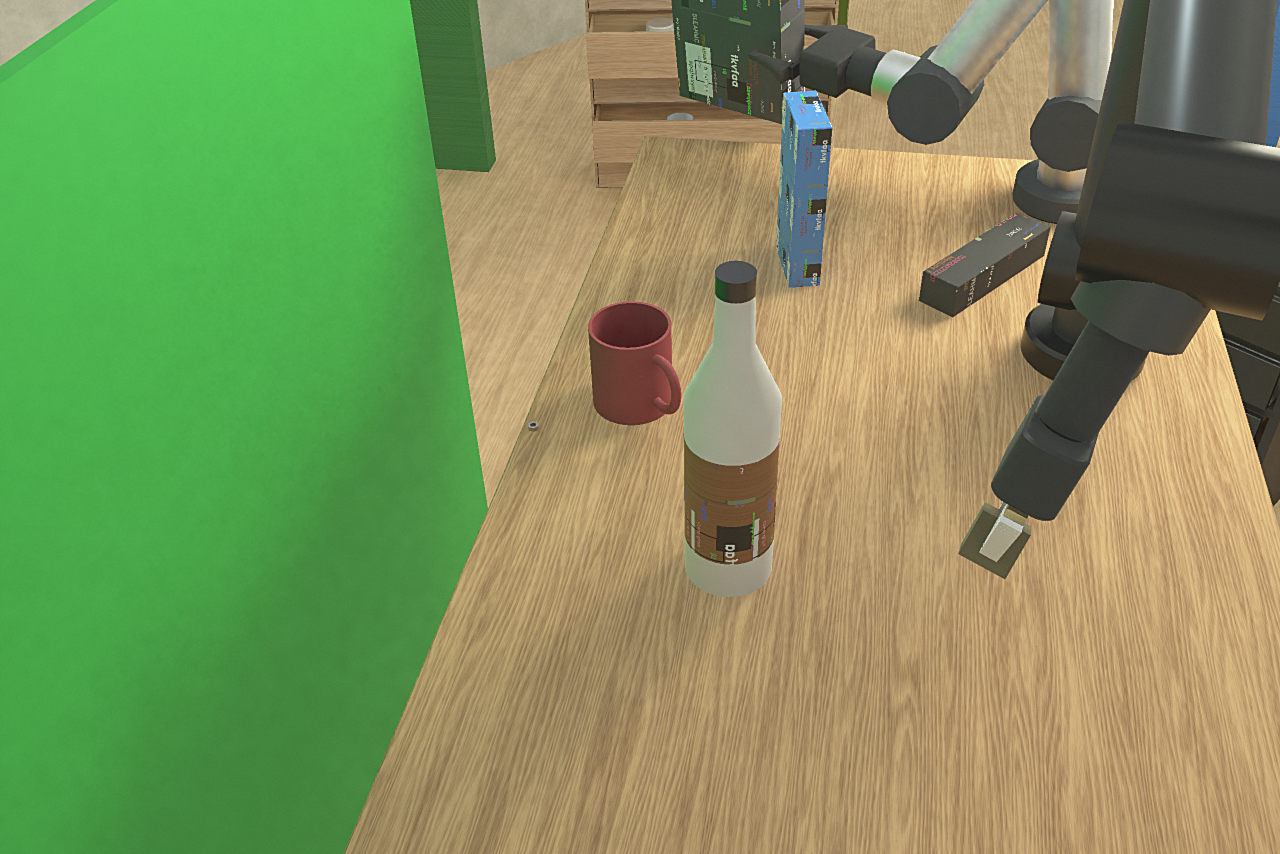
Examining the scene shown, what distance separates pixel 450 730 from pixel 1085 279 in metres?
0.562

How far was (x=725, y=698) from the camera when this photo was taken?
3.071ft

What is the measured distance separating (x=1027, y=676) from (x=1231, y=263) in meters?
0.412

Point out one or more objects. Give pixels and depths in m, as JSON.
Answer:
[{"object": "mug", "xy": [632, 371], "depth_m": 1.150}]

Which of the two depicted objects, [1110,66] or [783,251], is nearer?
[1110,66]

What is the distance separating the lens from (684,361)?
4.174ft

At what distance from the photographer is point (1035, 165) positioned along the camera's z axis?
1505 mm

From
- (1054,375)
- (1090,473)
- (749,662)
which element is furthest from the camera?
(1054,375)

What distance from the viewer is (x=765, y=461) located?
92.9cm

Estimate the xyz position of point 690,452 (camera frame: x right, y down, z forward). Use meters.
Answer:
(0.040, 0.020, 0.937)

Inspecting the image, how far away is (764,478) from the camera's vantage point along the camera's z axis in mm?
940

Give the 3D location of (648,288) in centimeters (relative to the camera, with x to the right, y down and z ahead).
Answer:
(1.0, -16.0, 138.1)

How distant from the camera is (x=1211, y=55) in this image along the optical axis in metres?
0.690

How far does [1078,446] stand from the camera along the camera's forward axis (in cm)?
74.9

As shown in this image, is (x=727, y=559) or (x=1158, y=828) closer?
(x=1158, y=828)

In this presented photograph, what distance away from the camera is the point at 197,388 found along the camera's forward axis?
1198 mm

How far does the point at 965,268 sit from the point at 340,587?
89.9 centimetres

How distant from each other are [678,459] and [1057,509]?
0.461 meters
